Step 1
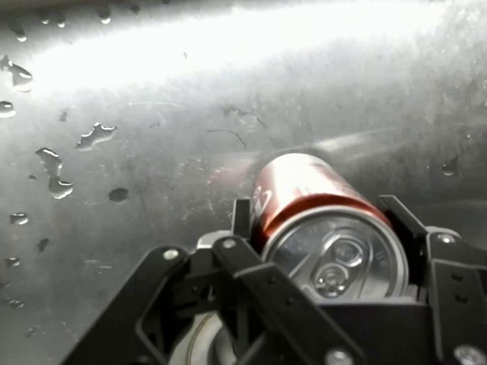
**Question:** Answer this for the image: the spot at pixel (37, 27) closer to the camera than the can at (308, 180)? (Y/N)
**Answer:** N.

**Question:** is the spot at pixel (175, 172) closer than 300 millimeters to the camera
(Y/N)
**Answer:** Y.

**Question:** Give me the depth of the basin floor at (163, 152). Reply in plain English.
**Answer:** Approximately 222 millimeters.

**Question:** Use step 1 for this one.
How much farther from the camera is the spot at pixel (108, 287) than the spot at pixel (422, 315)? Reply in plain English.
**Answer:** Depth difference is 143 millimeters.

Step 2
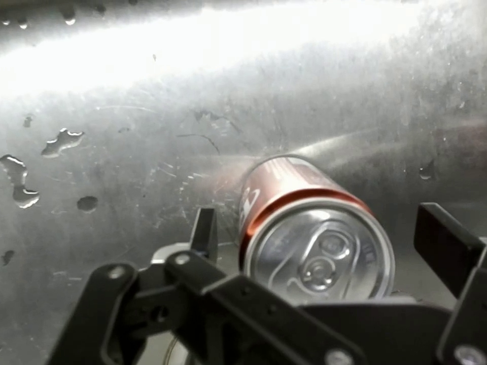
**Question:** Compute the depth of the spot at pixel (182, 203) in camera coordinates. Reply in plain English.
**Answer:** Estimated at 219 millimeters.

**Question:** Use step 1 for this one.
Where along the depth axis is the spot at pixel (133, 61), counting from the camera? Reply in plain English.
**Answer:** The camera is 213 millimeters from the spot at pixel (133, 61).

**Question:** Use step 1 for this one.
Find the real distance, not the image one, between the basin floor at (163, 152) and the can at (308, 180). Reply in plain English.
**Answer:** Roughly 101 millimeters in a straight line.

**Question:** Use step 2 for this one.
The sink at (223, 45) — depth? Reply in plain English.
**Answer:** Approximately 206 millimeters.

